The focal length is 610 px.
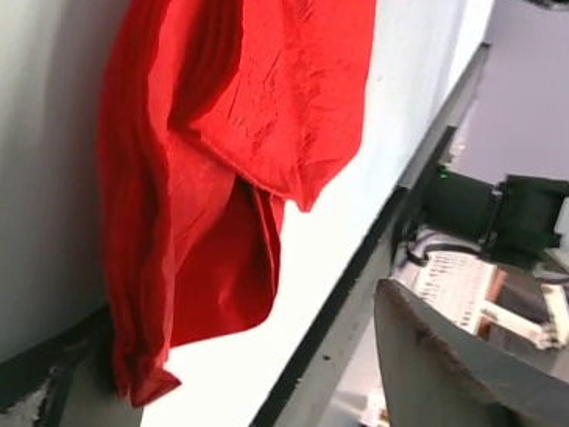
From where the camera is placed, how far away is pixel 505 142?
0.884 meters

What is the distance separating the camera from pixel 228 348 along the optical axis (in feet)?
0.754

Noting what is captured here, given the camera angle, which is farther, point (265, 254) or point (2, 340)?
point (265, 254)

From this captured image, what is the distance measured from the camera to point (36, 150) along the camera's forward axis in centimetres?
10.0

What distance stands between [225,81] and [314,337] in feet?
0.929

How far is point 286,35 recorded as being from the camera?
0.513ft

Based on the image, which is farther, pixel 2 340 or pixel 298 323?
pixel 298 323

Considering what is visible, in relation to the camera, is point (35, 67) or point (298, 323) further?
point (298, 323)

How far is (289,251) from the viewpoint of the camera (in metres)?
0.261

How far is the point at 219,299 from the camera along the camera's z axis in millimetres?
151

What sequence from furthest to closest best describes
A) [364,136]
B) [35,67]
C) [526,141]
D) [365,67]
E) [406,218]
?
[526,141] > [406,218] > [364,136] > [365,67] > [35,67]

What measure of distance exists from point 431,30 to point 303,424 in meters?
0.278

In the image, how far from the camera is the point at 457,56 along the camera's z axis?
56.9 centimetres

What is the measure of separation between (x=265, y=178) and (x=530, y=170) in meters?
0.816

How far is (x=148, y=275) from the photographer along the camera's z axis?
4.43 inches

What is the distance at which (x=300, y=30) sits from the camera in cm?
16.2

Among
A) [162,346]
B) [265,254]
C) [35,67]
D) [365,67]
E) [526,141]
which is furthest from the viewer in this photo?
[526,141]

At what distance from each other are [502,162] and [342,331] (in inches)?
21.58

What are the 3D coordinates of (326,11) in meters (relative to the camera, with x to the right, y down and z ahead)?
(0.012, -0.056, 0.170)

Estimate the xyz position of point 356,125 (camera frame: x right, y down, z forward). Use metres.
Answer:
(0.023, -0.029, 0.201)

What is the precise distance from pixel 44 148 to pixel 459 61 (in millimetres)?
549

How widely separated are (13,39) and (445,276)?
3.190 ft

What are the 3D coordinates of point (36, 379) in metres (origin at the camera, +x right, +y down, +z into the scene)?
(-0.035, 0.024, 0.085)
